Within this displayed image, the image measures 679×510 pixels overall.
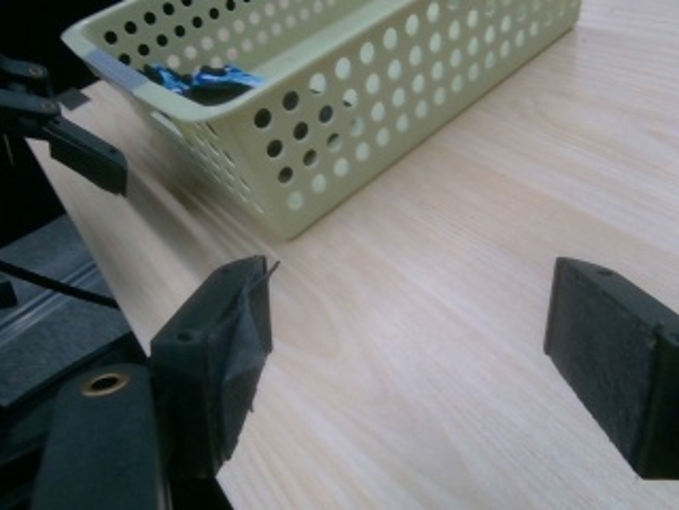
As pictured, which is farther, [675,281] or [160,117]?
[160,117]

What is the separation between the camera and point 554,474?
0.466ft

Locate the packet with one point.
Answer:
(198, 79)

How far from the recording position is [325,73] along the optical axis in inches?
7.89

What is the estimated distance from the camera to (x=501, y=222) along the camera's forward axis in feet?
0.71

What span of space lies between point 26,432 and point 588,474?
35.8 cm

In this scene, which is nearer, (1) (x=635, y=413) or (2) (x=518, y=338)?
(1) (x=635, y=413)

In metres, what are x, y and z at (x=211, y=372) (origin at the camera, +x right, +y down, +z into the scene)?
(-0.019, 0.017, 0.069)

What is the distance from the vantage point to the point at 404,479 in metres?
0.15

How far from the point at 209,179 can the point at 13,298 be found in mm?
138

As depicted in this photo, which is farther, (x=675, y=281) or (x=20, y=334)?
(x=20, y=334)

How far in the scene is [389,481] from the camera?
15.5cm

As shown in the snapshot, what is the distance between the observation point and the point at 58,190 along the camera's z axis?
34.2 centimetres

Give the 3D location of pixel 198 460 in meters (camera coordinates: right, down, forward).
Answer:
(-0.021, 0.031, 0.071)

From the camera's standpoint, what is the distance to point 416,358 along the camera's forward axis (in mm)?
182

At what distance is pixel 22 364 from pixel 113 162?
1150 millimetres

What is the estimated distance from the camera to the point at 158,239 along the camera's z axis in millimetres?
275

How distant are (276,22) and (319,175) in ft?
0.72

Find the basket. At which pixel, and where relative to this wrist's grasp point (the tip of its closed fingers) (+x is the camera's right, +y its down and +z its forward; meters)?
(361, 115), offset (-0.004, -0.075, 0.116)
